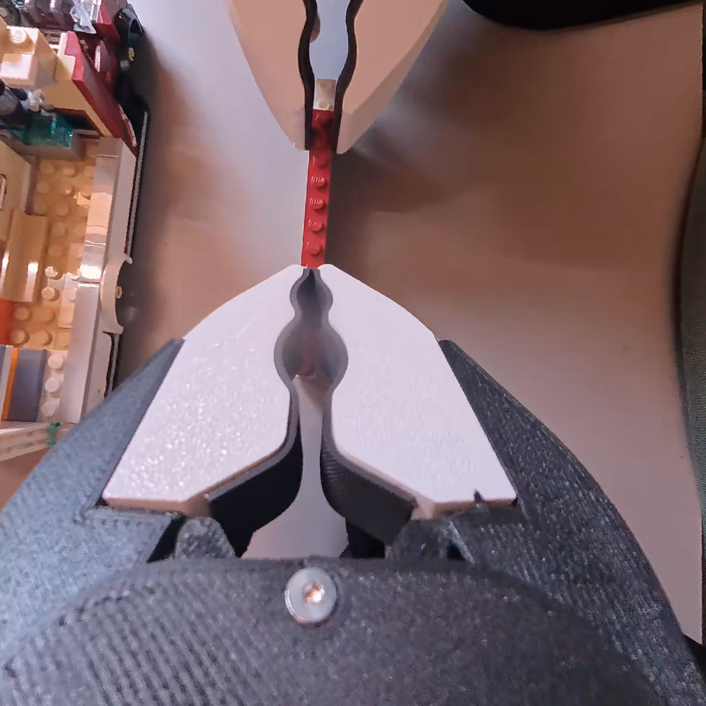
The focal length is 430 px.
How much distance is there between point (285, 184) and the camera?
0.590 ft

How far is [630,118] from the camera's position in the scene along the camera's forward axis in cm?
20.7

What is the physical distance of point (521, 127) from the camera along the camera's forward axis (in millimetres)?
198

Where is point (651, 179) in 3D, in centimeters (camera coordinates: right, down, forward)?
(13.9, -8.3, 20.6)

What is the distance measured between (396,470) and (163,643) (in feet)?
0.125

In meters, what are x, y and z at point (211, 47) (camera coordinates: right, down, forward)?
(-0.066, -0.142, 0.177)

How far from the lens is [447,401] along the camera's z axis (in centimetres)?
8.5

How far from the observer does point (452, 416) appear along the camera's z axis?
82 millimetres

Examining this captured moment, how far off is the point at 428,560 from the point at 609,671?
0.065 feet

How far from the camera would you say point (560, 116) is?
0.201m

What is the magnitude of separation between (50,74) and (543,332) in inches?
8.06

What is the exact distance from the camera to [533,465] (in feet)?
0.246

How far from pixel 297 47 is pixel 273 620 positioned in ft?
0.450

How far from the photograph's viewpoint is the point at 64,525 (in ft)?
0.197

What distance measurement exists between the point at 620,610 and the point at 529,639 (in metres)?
0.015

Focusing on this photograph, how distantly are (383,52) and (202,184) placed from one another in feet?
0.310

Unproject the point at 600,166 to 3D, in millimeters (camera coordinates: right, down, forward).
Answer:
(115, -89, 203)

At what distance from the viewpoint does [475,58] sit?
0.644 feet
